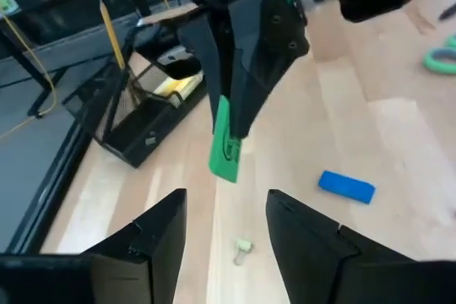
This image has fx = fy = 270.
Operator: Which side of the scissors, left or right as the camera sees it, would you poke so that it slides closer to the blue eraser at (350, 188)?
Robot: right
Operator: To reach the blue eraser at (350, 188) starting at the scissors, which would be the wrong way to move in the image, left or right?
Robot: right
Operator: If the two objects were slid sideways until they lined up along the camera's line of sight, which would block the other from view, the scissors or the green eraser at (225, 144)?
Robot: the green eraser
Operator: Using a depth slice that isolates whichever of the scissors and the green eraser at (225, 144) is nearer, would the slice exclude the green eraser at (225, 144)?
Robot: no
